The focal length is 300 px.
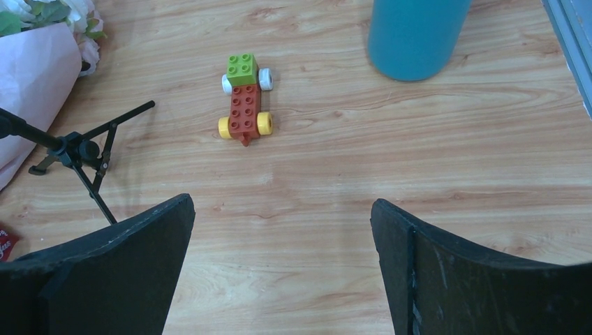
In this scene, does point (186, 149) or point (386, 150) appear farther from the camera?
point (186, 149)

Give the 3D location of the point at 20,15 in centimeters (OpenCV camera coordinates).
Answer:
(-33.2, -18.3, 36.3)

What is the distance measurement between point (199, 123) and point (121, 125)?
4.71 inches

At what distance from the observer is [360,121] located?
0.36m

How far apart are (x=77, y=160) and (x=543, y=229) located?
19.31 inches

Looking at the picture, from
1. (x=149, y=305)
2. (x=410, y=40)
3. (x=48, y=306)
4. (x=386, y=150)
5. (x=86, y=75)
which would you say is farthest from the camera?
(x=86, y=75)

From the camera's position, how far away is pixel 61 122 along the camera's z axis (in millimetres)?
440

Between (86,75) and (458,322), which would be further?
(86,75)

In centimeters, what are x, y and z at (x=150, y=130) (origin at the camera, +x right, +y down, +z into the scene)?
(-19.4, -4.7, 40.6)

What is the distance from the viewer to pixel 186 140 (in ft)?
1.28

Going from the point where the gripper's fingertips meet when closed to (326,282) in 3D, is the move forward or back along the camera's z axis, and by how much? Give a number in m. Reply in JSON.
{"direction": "forward", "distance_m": 0.153}

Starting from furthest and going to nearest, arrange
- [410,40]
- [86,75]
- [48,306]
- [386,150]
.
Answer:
[86,75], [386,150], [410,40], [48,306]

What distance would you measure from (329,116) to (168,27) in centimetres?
30.7

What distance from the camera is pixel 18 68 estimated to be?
351 millimetres

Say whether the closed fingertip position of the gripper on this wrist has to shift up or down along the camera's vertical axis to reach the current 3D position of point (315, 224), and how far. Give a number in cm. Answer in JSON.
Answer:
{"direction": "down", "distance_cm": 4.5}

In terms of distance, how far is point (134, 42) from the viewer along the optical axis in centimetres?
47.2

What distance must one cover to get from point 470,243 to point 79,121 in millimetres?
511

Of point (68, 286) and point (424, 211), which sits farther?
point (424, 211)

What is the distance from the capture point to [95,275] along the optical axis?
0.252 feet

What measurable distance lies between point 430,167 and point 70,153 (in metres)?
0.40

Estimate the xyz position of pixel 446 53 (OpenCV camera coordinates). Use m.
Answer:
(0.170, -0.124, 0.328)

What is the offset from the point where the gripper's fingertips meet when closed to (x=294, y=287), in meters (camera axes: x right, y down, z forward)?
(0.007, 0.107, 0.156)

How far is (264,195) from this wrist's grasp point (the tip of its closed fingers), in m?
0.20

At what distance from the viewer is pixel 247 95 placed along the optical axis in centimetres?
36.3

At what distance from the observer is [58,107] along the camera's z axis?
417 mm

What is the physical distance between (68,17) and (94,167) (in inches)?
8.46

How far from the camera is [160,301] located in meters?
0.11
